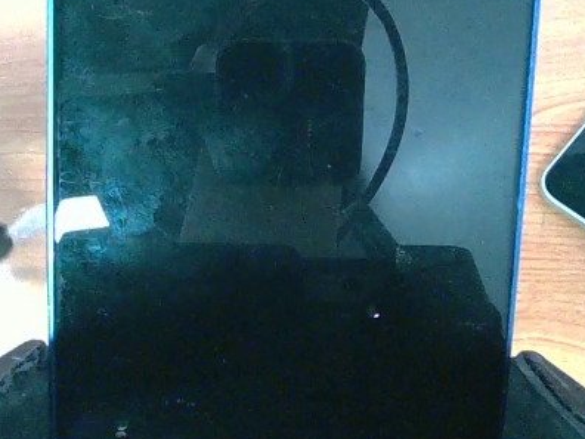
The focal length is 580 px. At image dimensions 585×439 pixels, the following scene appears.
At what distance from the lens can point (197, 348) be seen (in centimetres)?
8.6

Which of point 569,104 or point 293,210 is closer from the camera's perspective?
point 293,210

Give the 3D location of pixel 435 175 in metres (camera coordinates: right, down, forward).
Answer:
(0.021, -0.007, 0.085)

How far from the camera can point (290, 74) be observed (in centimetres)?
8.0

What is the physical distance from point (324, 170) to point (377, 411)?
3.7 cm

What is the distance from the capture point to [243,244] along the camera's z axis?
0.08 meters

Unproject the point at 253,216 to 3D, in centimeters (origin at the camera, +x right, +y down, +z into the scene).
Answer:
(-0.6, -0.1, 8.3)

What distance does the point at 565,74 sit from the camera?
30.7cm

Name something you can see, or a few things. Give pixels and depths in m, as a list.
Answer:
- blue-rimmed phone (287, 161): 0.082 m

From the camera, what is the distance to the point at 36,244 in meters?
0.35

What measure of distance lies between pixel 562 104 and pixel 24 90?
347 mm

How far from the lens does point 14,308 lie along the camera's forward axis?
344 mm

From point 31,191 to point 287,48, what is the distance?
0.33 meters

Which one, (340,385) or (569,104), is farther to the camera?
(569,104)

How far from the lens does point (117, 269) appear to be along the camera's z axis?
84mm

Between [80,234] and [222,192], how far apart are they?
0.02 meters

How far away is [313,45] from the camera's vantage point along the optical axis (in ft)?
0.26
